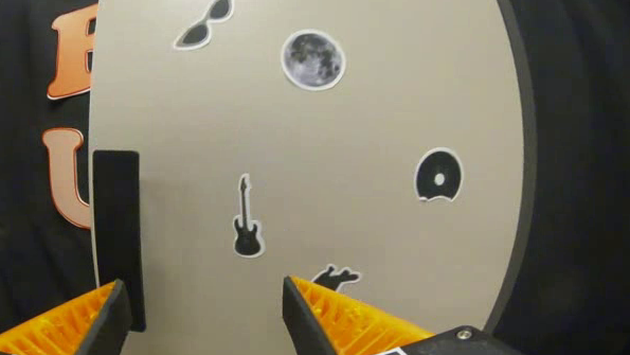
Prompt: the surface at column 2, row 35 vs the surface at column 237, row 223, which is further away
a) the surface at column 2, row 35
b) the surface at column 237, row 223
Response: a

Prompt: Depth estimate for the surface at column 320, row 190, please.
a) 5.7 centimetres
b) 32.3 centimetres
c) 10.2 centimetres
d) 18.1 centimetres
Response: d

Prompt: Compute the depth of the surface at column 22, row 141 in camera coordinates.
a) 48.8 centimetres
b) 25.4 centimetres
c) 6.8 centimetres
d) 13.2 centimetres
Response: a

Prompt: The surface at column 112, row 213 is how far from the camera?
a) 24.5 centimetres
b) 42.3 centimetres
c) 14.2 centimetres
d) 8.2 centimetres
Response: c

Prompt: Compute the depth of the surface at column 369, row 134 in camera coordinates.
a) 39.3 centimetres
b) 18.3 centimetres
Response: b

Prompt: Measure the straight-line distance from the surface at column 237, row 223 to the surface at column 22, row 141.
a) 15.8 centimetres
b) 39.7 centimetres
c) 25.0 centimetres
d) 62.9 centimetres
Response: d

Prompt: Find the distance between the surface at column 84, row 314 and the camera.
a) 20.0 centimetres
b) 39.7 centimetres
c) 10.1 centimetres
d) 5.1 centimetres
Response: c

